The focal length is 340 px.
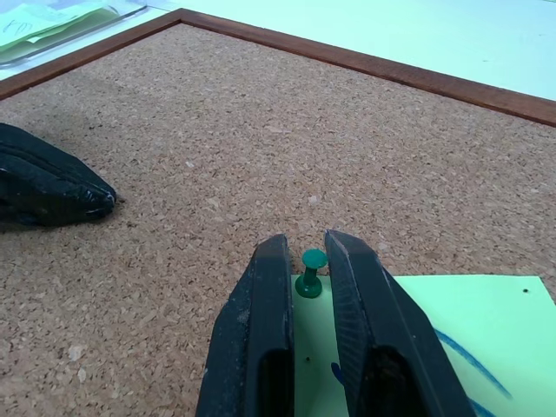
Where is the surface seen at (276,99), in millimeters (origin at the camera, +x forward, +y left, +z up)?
(172, -1, 55)

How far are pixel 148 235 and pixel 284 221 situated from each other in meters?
0.05

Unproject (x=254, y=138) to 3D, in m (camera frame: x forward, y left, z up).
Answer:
(0.150, 0.009, 0.031)

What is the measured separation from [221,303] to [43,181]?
0.07 m

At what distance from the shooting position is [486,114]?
15.6 centimetres

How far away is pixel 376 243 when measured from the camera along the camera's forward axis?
11.0 centimetres

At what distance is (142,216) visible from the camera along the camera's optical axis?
122 mm

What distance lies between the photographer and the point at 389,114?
6.24 inches

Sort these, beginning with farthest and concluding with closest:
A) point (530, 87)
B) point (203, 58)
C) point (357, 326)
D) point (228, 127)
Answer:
point (203, 58) → point (530, 87) → point (228, 127) → point (357, 326)

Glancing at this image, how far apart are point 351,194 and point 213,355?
81mm

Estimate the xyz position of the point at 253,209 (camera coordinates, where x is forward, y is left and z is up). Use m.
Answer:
(0.122, 0.008, 0.000)

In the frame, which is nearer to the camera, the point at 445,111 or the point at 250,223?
the point at 250,223

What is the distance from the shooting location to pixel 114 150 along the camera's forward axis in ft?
0.49

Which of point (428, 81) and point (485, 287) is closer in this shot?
point (485, 287)

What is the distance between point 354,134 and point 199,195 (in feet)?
0.24

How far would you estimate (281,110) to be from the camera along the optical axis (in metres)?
0.17

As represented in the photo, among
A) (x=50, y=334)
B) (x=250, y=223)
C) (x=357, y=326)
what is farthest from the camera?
(x=250, y=223)

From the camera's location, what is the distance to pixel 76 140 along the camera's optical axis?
15.6 centimetres

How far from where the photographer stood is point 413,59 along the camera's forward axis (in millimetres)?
203

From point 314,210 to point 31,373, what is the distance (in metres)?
0.09

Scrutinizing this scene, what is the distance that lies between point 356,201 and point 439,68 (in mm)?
125

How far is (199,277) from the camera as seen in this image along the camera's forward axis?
10.4cm
